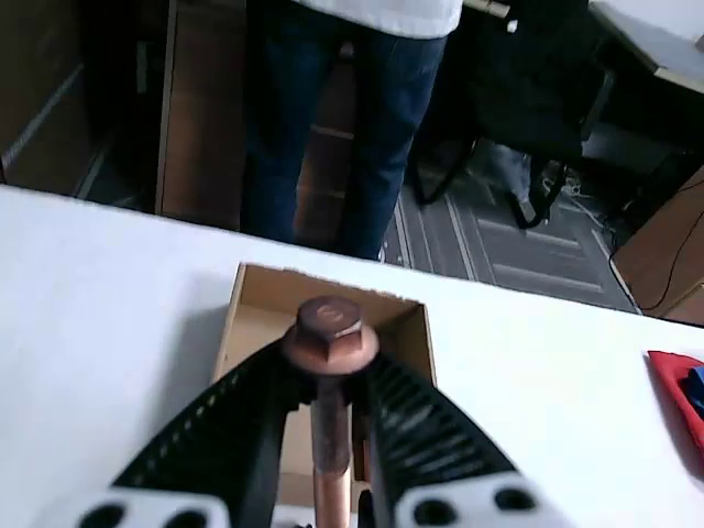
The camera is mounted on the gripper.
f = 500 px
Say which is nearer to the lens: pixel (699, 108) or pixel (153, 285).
pixel (153, 285)
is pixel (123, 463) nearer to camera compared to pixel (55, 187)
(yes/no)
yes
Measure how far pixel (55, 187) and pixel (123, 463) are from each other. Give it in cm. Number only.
117.9
